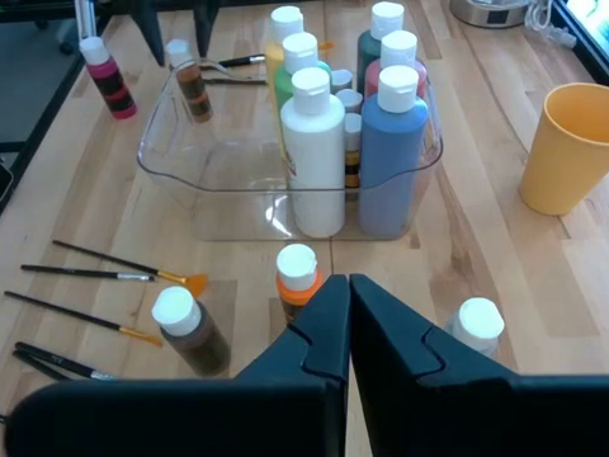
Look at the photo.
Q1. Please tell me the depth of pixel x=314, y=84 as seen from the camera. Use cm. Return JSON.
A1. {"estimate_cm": 28.4}

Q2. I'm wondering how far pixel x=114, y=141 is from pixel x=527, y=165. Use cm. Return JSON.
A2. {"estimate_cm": 47.9}

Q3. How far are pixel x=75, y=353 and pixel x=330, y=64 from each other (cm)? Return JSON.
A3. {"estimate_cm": 47.4}

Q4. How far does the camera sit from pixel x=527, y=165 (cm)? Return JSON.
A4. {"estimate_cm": 39.4}

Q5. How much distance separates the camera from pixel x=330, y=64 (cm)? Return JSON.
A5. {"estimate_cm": 58.3}

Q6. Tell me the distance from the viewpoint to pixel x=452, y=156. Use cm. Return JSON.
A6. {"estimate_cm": 46.0}

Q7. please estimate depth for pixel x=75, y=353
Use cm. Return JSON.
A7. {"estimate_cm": 35.7}

